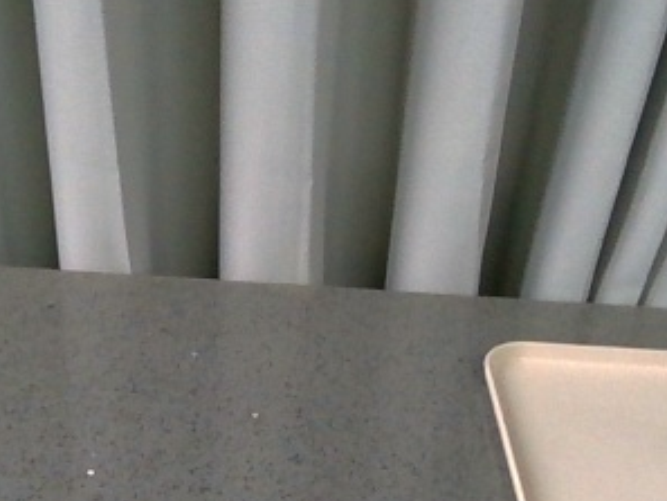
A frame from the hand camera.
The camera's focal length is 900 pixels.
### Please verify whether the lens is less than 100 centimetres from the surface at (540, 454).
yes

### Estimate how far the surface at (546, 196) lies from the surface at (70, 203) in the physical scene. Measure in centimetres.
35.9

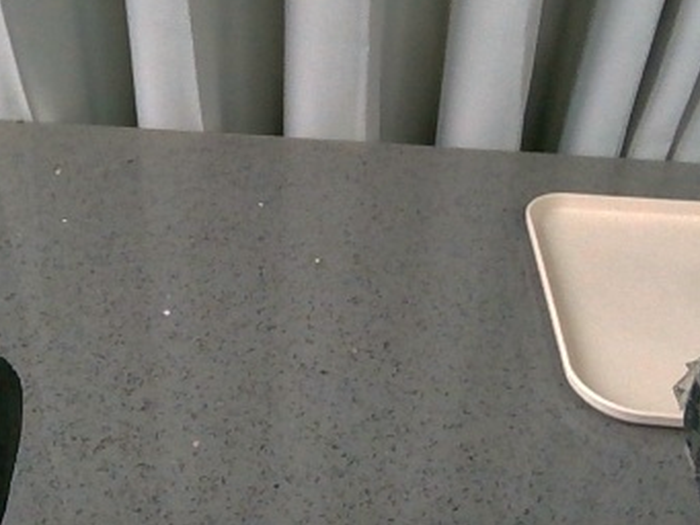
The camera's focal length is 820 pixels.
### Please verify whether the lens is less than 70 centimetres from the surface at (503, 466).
yes

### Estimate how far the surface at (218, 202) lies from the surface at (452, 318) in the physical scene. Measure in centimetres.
20.5

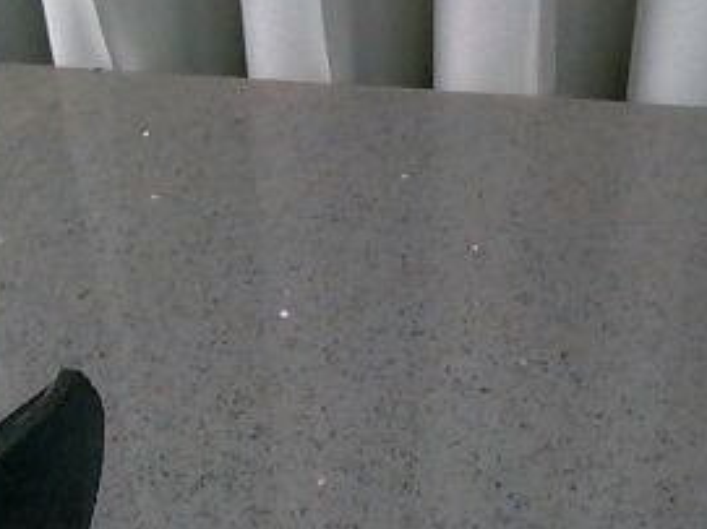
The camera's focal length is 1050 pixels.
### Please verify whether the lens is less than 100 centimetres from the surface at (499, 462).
yes

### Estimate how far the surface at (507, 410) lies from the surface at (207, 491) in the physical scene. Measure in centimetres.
12.8

